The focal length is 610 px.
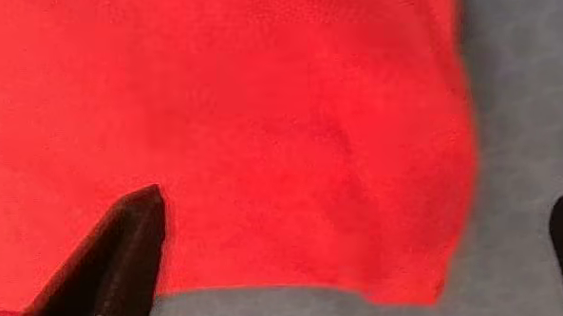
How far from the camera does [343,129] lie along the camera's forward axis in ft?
0.46

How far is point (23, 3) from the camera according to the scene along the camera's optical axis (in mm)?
135

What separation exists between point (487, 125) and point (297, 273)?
63 millimetres

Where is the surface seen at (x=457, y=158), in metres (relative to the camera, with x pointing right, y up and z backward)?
(0.039, 0.000, -0.134)

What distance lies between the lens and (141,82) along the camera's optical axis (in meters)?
0.14

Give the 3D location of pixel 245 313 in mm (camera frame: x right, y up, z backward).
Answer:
(-10, -44, -171)

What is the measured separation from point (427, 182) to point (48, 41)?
90 millimetres

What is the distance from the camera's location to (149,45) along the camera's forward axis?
13.5 cm

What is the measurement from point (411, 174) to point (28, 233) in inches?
4.10

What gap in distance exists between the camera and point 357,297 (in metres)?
0.16

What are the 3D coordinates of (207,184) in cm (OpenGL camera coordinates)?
(-1.8, -0.7, -15.2)

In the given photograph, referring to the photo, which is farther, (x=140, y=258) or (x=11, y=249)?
(x=11, y=249)

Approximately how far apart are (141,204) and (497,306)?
3.84 inches

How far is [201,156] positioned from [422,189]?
5.3 centimetres

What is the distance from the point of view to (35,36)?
0.14 meters

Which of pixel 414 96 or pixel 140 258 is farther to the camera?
pixel 414 96

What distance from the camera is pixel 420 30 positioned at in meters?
0.12

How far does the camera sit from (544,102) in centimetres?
12.7

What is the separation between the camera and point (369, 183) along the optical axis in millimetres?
144
